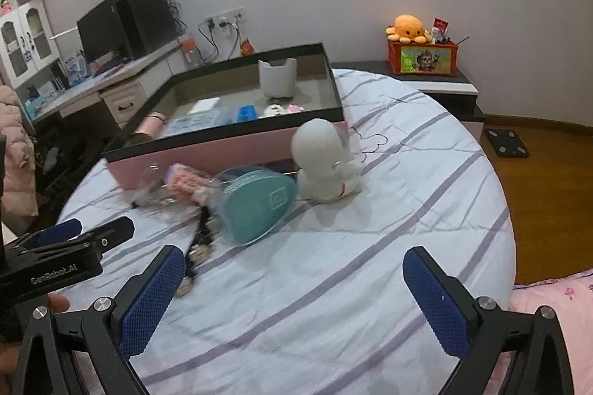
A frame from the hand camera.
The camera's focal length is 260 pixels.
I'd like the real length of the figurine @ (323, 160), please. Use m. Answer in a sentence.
I'd guess 0.068 meters.

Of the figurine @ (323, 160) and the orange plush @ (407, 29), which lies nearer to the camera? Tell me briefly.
Closer: the figurine

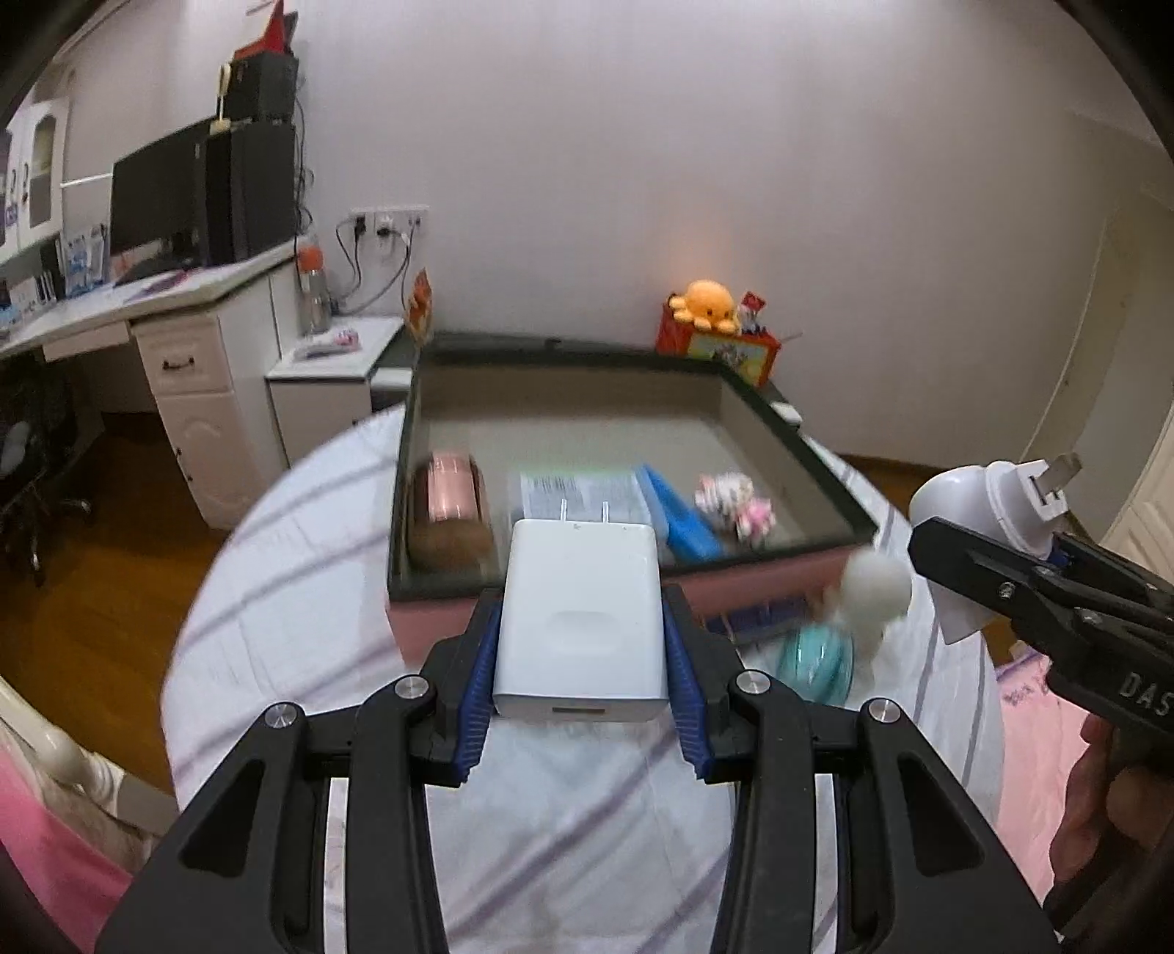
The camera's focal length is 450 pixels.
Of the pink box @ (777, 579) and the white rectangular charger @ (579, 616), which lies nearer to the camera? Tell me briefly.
Closer: the white rectangular charger

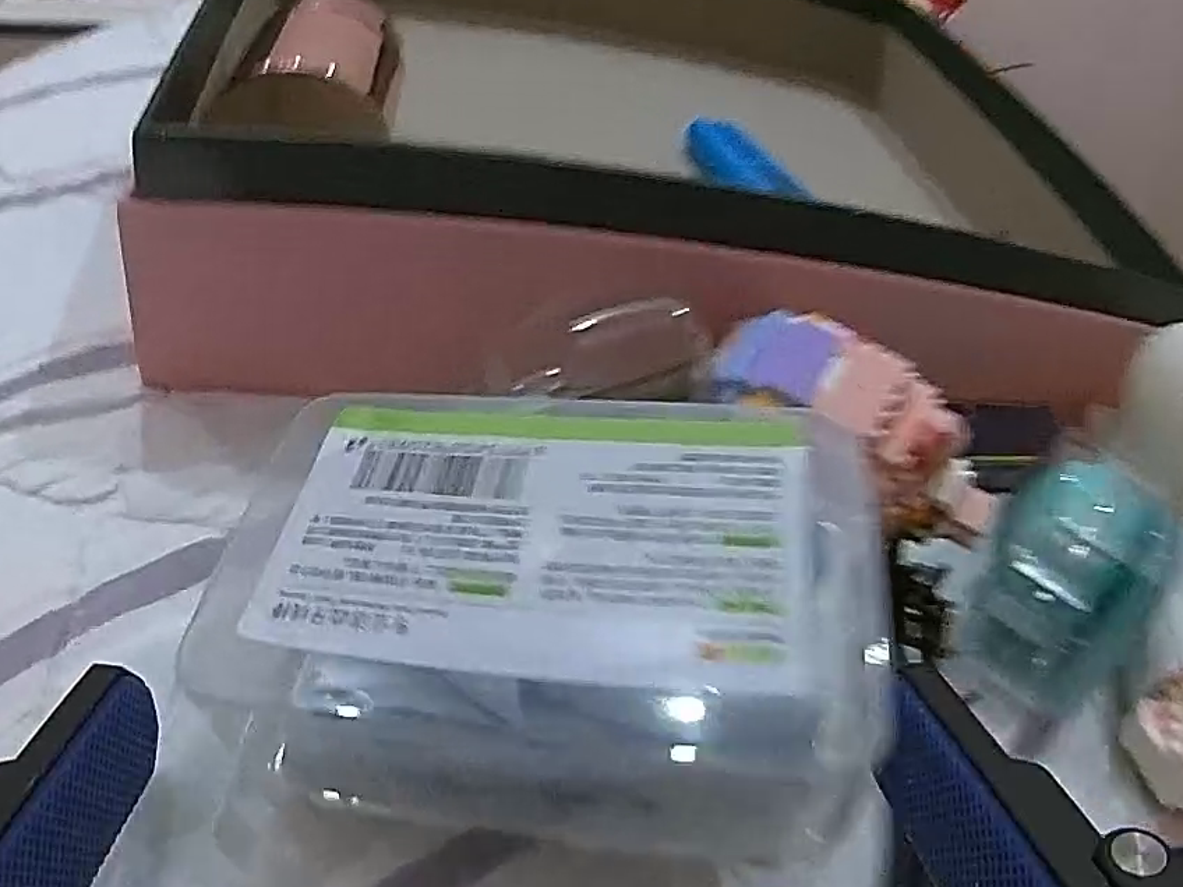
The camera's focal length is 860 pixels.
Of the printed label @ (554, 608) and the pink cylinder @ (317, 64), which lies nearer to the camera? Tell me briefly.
Closer: the printed label

